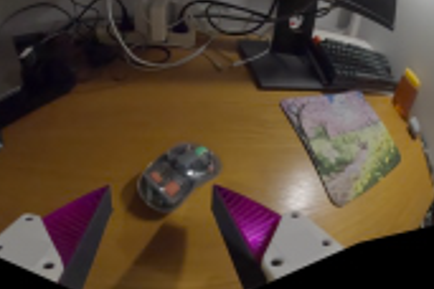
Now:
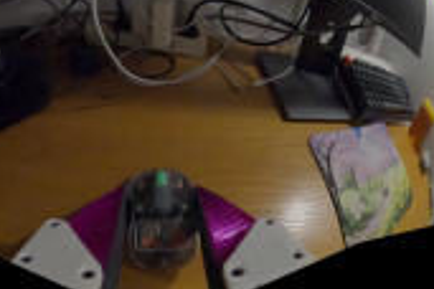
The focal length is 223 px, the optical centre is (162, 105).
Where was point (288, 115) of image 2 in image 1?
[261, 84]
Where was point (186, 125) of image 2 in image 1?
[180, 94]
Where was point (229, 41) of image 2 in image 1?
[214, 34]
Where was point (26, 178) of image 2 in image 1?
[60, 137]
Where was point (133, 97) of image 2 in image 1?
[139, 78]
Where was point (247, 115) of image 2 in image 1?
[228, 86]
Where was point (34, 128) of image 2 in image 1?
[64, 104]
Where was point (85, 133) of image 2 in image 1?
[104, 104]
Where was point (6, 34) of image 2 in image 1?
[26, 39]
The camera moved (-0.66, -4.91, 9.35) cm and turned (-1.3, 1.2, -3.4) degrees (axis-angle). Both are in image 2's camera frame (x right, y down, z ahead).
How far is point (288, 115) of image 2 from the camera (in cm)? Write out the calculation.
Same point in image 1: (261, 84)
Lens distortion: too large to triangulate
Estimated depth: about 28.1 cm
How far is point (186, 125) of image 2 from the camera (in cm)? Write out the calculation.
Same point in image 1: (180, 94)
Lens distortion: small
With the camera's turn undone = (180, 94) rotated by (1.3, -1.2, 3.4) degrees = (176, 90)
Shift in y = 90 - 125 = -35 px
Pixels from centre = 90 - 105 = -15 px
Depth = (focal length * move down - pixels from centre * move ahead) / shift = (223 * (-4.91) - (-15) * 9.35) / (-35) = (-1094.93 - (-140.25)) / (-35) = -954.68 / (-35) = 27.3 cm
